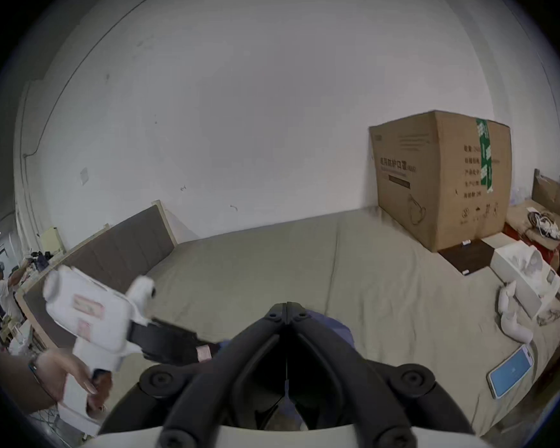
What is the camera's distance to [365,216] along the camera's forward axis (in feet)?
3.074

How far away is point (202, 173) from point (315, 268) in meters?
0.934

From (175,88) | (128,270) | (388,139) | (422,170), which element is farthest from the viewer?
(175,88)

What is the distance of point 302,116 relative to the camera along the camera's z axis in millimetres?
920

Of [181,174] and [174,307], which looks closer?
[174,307]

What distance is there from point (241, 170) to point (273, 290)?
2.526 feet

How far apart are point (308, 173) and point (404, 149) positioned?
56.0 cm

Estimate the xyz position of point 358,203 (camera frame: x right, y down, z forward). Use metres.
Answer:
(0.493, -0.130, 1.072)

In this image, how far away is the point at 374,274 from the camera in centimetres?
50.8

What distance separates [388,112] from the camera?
82.8cm

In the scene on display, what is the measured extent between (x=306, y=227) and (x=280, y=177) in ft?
1.119

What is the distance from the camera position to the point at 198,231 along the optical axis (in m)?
1.257

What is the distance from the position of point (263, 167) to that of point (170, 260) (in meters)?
0.825

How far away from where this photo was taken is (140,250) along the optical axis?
92.3 cm

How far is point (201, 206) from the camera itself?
46.54 inches

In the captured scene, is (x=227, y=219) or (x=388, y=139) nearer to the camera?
(x=388, y=139)

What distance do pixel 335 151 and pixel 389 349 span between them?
3.232 feet

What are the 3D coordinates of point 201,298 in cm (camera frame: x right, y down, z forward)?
(-29.4, 27.4, 59.8)

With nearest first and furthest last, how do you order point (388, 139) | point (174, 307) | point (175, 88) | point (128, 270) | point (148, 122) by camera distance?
point (174, 307) → point (388, 139) → point (128, 270) → point (175, 88) → point (148, 122)

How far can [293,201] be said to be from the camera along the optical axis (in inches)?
43.75

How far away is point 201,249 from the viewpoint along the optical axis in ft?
3.489

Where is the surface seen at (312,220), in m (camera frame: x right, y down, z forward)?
(0.191, -0.021, 1.065)
